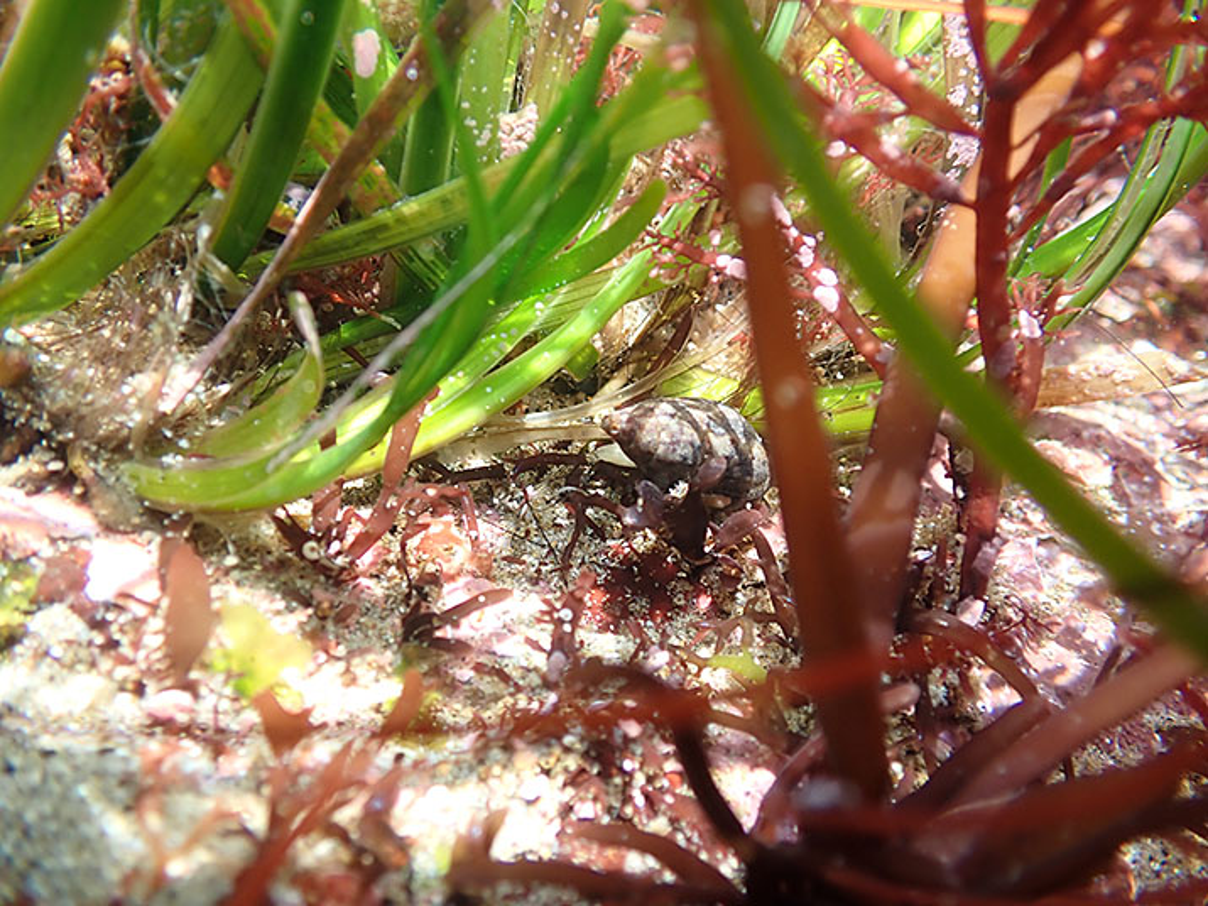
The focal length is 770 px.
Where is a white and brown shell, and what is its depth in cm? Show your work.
Location: (691, 445)
Opposite edges: (604, 418), (769, 469)
Size in pixels = √((769 − 604)² + (469 − 418)²) = 173 px
Real size ≈ 1.7 cm
Depth = focal length × real size / size in pixels = 770 × 1.7 / 173 = 7.6 cm
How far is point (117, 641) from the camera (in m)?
0.050
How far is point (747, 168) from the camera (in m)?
0.032
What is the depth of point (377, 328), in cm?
7.2
